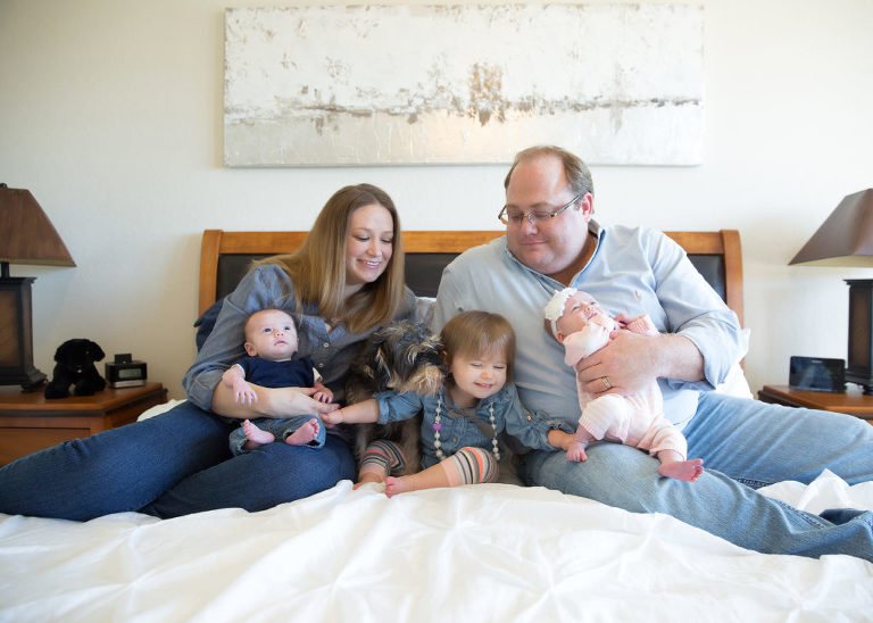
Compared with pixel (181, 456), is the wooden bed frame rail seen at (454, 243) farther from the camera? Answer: yes
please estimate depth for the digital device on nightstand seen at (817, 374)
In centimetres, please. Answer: 174.1 cm
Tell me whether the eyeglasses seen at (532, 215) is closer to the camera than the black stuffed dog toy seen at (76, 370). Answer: yes
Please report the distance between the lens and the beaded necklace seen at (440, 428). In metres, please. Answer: 1.292 m
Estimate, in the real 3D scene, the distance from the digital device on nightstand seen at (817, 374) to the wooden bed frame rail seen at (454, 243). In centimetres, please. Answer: 102.7 cm
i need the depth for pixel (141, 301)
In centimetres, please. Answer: 197.0 cm
